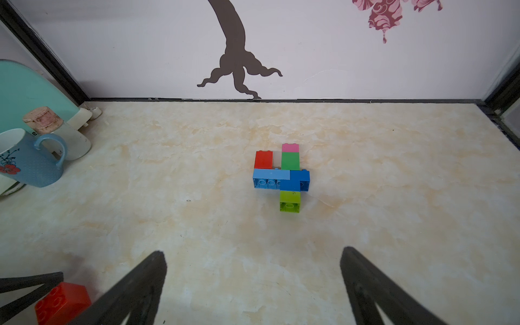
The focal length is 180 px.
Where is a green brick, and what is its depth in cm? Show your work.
Location: (289, 198)
Endpoints: (280, 201), (300, 202)
Size in the image = sqrt((300 - 280)^2 + (202 - 201)^2) = 20 px
Actual size ≈ 3.1 cm
Distance = focal length * actual size / size in the image = 180 * 3.1 / 20 = 27.9 cm
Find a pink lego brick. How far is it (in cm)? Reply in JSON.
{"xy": [288, 148], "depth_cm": 34.7}
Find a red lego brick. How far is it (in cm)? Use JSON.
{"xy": [67, 300], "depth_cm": 22.8}
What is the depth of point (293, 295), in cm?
23.4
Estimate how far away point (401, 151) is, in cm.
35.0
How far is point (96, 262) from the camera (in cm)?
29.1
